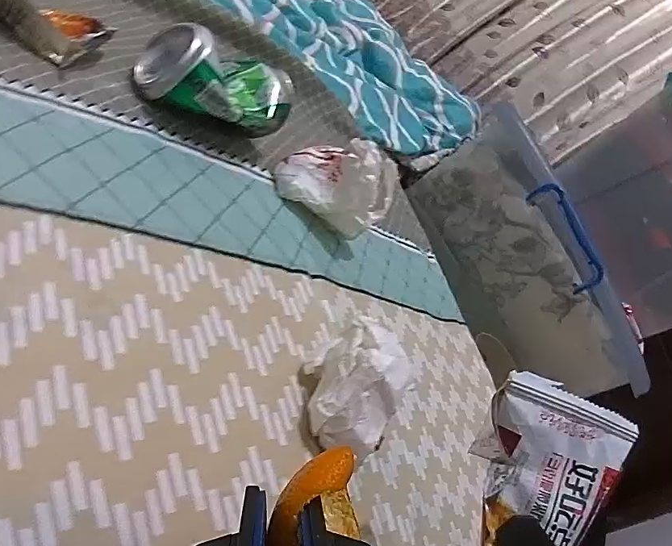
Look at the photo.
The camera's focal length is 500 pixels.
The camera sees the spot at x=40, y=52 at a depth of ten inches.
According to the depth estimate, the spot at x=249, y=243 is eleven inches from the camera.
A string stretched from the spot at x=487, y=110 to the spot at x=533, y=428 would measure fifty-four inches.
